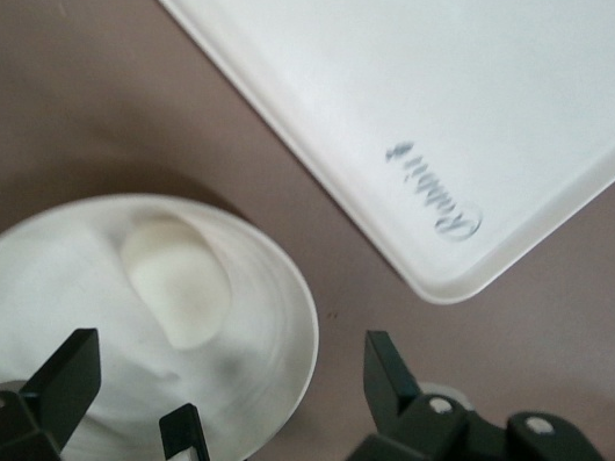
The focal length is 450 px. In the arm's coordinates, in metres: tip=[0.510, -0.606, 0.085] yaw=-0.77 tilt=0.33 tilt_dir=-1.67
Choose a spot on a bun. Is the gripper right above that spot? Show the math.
Bun: pixel (175, 281)
Spot straight below the gripper: (208, 256)
Error right in the image ~ -0.018 m
Error up in the image ~ -0.012 m
Image right, in the arm's axes = (cos(yaw), sin(yaw)) = (cos(-0.77), sin(-0.77)) = (0.718, -0.696)
Image up, in the arm's axes = (-sin(yaw), cos(yaw)) = (0.696, 0.718)
Move = error right * image right + error up * image up = -0.018 * (0.718, -0.696) + (-0.012) * (0.696, 0.718) = (-0.021, 0.004) m
New position = tip + move = (0.510, -0.606) + (-0.021, 0.004) = (0.489, -0.602) m
Length of the move = sqrt((-0.021)**2 + 0.004**2) = 0.021 m
Lined up (within 0.02 m)? 0.021 >= 0.02, so no
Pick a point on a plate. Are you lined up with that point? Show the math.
Plate: pixel (268, 299)
Spot straight below the gripper: (208, 256)
Error right in the image ~ 0.034 m
Error up in the image ~ -0.037 m
Image right, in the arm's axes = (cos(yaw), sin(yaw)) = (cos(-0.77), sin(-0.77)) = (0.718, -0.696)
Image up, in the arm's axes = (-sin(yaw), cos(yaw)) = (0.696, 0.718)
Move = error right * image right + error up * image up = 0.034 * (0.718, -0.696) + (-0.037) * (0.696, 0.718) = (-0.001, -0.050) m
New position = tip + move = (0.510, -0.606) + (-0.001, -0.050) = (0.509, -0.656) m
Length of the move = sqrt((-0.001)**2 + (-0.050)**2) = 0.050 m
Lined up (within 0.02 m)? 0.050 >= 0.02, so no
